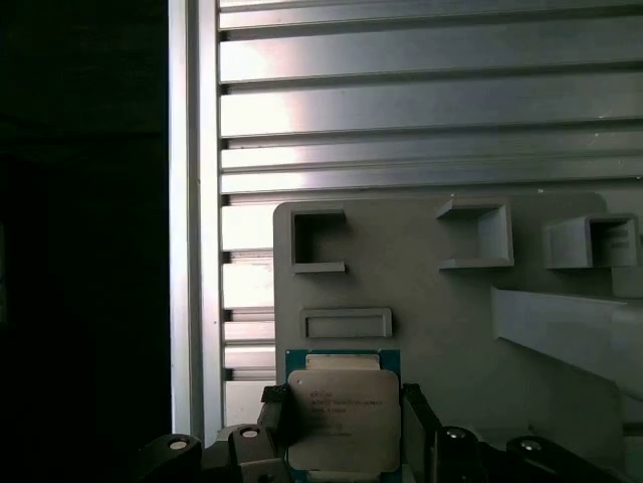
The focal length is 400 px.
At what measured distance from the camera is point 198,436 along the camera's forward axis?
270mm

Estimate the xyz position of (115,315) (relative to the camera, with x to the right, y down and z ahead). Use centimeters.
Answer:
(-58.5, 19.9, 113.3)

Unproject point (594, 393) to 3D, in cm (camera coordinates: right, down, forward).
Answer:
(17.4, 9.4, 25.0)

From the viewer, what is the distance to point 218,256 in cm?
27.7

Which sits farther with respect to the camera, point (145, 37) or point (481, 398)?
point (145, 37)

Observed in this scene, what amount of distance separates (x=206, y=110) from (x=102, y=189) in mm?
1032

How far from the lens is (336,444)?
0.488 ft

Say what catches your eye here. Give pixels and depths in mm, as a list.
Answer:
- low rectangular block (347, 322): 252 mm
- cpu (344, 421): 149 mm
- grey fixture plate (432, 313): 258 mm

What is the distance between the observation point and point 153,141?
45.48 inches

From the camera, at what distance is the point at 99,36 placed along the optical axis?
1199 mm

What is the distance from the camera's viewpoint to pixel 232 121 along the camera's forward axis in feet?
0.927

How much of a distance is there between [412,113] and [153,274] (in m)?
1.028

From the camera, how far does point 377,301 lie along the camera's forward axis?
0.261 meters

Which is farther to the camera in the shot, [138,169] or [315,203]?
[138,169]

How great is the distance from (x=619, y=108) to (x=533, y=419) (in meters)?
0.214

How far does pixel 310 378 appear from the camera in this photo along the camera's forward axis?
15.1 cm

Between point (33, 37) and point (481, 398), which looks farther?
point (33, 37)
